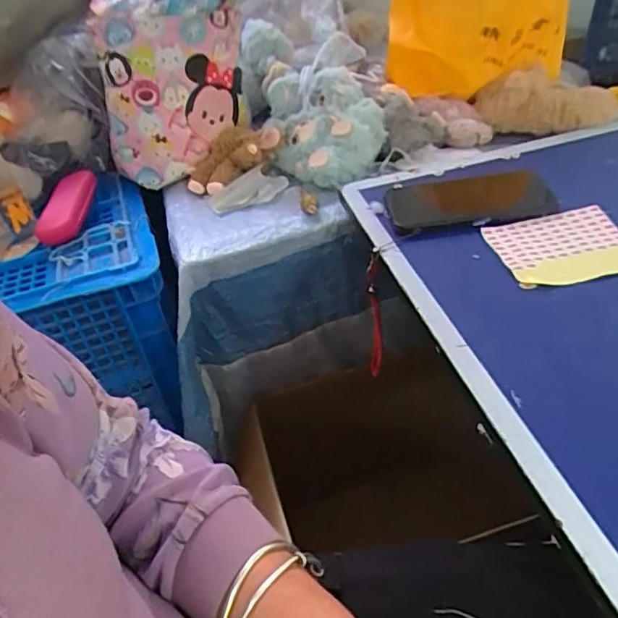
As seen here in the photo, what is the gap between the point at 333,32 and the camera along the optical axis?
0.748 metres

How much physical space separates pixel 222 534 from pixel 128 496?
0.071 metres

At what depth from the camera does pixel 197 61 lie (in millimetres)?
661

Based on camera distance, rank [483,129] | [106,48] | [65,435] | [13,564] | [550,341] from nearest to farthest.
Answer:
[13,564], [65,435], [550,341], [106,48], [483,129]

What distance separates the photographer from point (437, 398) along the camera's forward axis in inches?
32.24

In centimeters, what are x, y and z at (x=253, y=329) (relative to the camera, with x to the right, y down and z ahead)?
(-6.9, 2.6, 68.5)

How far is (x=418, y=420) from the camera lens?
85.6 cm

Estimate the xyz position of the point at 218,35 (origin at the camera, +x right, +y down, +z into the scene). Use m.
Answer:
(-0.109, -0.328, 0.662)

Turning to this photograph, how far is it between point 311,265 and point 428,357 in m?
0.242

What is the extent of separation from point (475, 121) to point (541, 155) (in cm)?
10.0

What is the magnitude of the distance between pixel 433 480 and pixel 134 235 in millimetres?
593

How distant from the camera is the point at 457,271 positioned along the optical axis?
497 mm

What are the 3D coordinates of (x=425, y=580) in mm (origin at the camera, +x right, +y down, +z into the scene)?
(91, 212, 431)

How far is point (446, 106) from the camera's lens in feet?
2.376

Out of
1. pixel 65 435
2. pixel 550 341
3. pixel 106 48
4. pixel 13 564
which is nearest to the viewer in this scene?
pixel 13 564

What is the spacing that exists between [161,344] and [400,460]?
451mm

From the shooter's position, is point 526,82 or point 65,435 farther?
point 526,82

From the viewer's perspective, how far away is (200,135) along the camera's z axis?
0.699 meters

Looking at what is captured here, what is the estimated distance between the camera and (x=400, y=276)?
1.637ft

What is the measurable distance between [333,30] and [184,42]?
0.716 ft

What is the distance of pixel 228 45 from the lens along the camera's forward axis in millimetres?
674

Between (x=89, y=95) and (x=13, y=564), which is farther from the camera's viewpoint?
(x=89, y=95)
